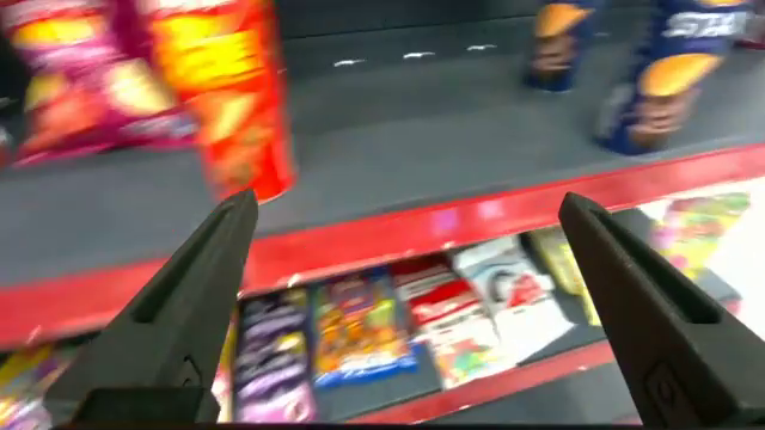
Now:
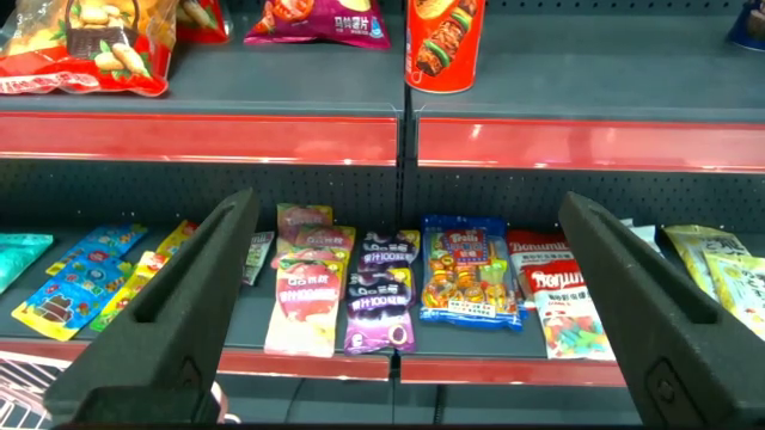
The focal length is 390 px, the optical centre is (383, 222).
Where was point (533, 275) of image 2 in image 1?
[419, 308]
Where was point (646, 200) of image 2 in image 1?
hidden
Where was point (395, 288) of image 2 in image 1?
[285, 359]
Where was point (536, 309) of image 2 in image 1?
[426, 343]
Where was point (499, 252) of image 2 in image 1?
[383, 292]
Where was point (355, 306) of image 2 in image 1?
[248, 391]
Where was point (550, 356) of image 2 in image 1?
[446, 387]
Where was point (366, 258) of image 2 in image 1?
[253, 331]
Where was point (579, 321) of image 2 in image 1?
[465, 345]
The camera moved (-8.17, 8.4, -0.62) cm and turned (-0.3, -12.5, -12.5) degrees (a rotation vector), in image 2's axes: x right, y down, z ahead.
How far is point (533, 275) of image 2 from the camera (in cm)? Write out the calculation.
Same point in image 1: (419, 308)
Lens distortion: small
Without the rotation = (419, 308) rotated by (0.3, 12.5, 12.5) degrees = (487, 325)
Disparity in y = 325 - 275 = 50 px
Pixels from centre = 325 - 222 = 103 px
Depth = (focal length × move down - pixels from centre × move ahead) / disparity = (390 × 8.4 - 103 × (-0.62)) / 50 = (3276 - (-63.86)) / 50 = 3339.86 / 50 = 66.8 cm
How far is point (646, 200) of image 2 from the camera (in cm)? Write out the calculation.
Same point in image 1: hidden, so can't triangulate
Depth by eye ≈ 76.2 cm
